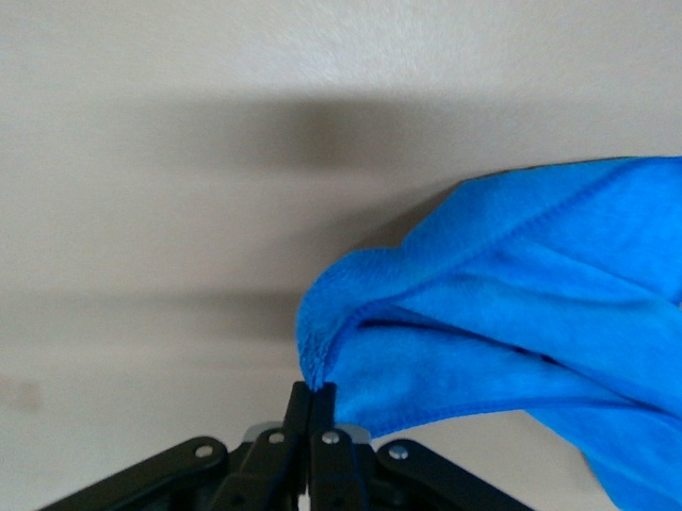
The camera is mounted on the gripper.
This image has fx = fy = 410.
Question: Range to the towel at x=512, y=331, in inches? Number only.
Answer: 7.6

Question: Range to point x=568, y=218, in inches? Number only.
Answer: 7.5

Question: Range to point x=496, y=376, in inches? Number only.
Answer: 7.6

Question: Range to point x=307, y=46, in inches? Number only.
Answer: 6.8

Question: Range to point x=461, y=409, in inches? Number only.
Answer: 7.4

